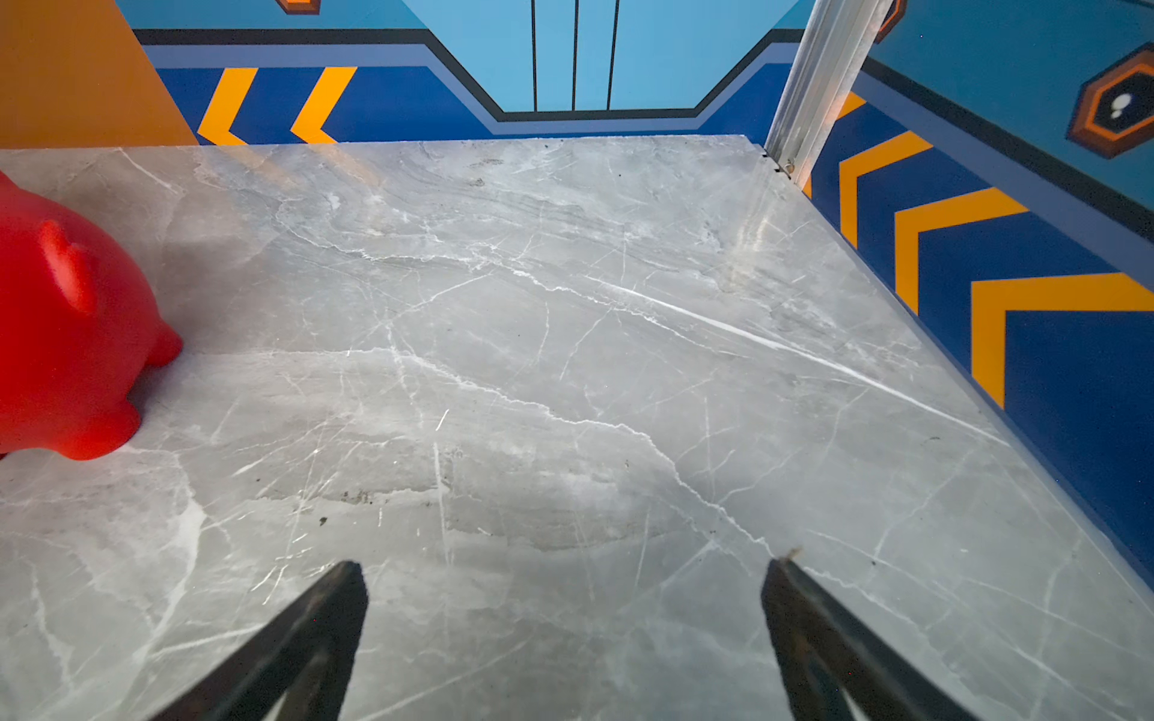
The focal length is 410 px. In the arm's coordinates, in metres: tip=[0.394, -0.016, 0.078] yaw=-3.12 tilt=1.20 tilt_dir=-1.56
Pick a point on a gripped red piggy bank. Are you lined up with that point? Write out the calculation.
Gripped red piggy bank: at (86, 331)
Going straight down, the gripper lands at: (562, 639)
Gap right in the picture ≈ -0.190 m
Gap up in the picture ≈ 0.085 m
Picture right, in the arm's axes = (cos(yaw), sin(yaw)) = (cos(-3.12), sin(-3.12)) = (-1.000, -0.022)
Picture up, in the arm's axes = (-sin(yaw), cos(yaw)) = (0.022, -1.000)
Move = gap right · picture right + gap up · picture up = -0.190 · (-1.000, -0.022) + 0.085 · (0.022, -1.000) = (0.192, -0.081) m
New position = tip + move = (0.394, -0.016) + (0.192, -0.081) = (0.586, -0.097) m
Length of the move = √(0.192² + (-0.081)²) = 0.208 m
Lined up (within 0.02 m)? 0.208 ≥ 0.02, so no
